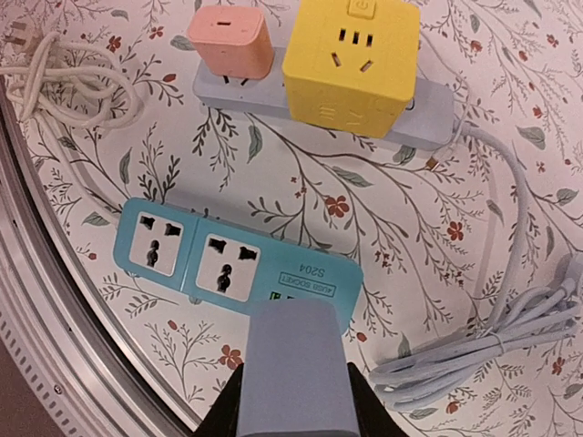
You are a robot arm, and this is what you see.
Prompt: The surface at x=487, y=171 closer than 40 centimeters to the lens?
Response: yep

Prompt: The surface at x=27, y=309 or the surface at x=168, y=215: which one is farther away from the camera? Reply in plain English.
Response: Of the pair the surface at x=27, y=309 and the surface at x=168, y=215, the one farther out is the surface at x=27, y=309.

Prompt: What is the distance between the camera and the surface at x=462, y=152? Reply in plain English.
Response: Along the camera's viewing axis, the surface at x=462, y=152 is 20.2 centimeters out.

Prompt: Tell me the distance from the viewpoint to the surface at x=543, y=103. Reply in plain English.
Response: Seen from the camera, the surface at x=543, y=103 lies at a depth of 19.9 centimeters.

